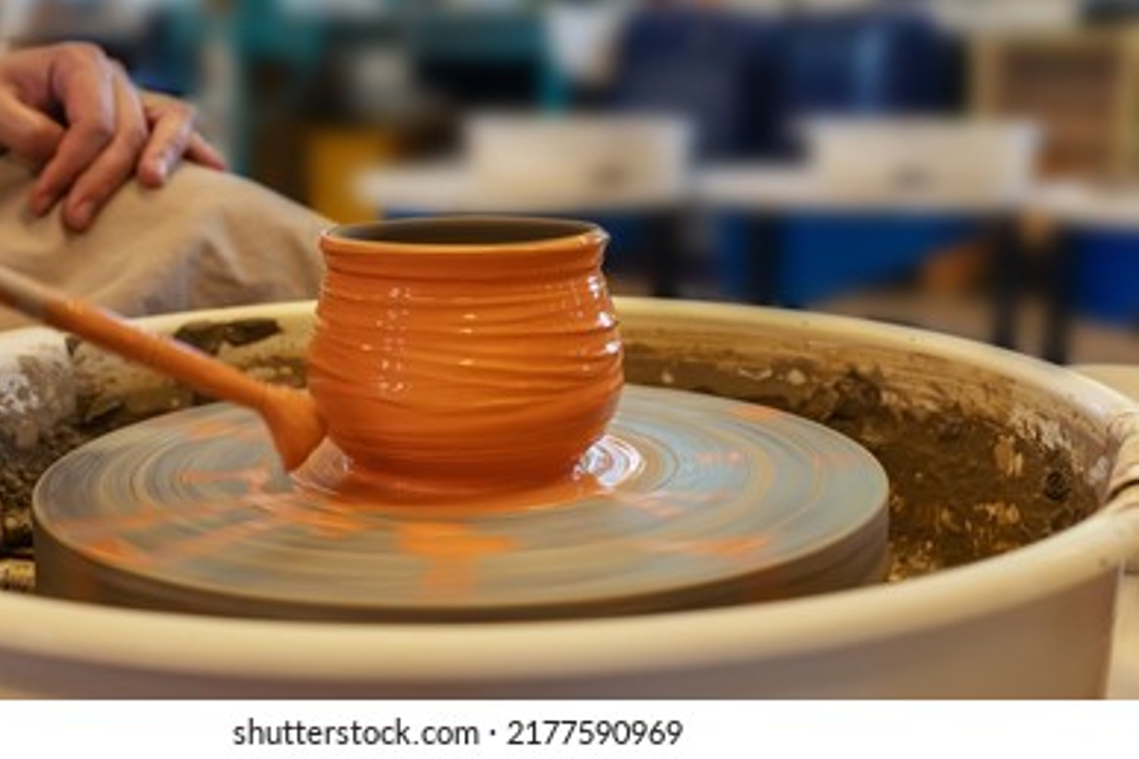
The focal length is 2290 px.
How long is it, the potter's wheel, in centimetres? Round it. Answer: Best guess, 30 centimetres.
Say the depth of the orange glazed pot near 466,354. Give it in centimetres. Round it. Answer: The depth is 81 centimetres.
Does the orange glazed pot near 466,354 stretch wider than 9 centimetres? Return a boolean. Answer: true
i need the depth for the potter's wheel
Give it in centimetres. Round it. Answer: 78 centimetres, roughly.
